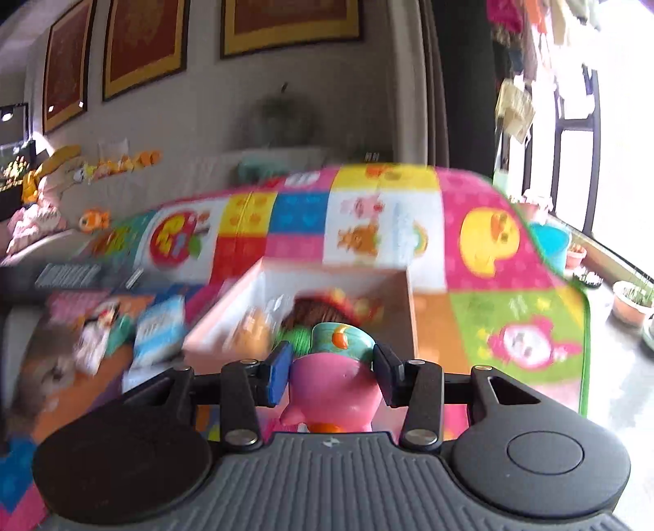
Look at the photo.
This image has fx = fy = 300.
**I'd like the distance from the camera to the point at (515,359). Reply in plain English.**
Looks like 12.4 in.

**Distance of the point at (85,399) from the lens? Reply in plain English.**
Approximately 9.5 in.

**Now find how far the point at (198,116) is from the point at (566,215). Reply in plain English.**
About 123.0 in, straight-line.

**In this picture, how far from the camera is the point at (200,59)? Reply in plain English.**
I'd say 46.5 in.

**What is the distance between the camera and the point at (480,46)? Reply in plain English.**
The camera is 29.3 in from the point at (480,46).

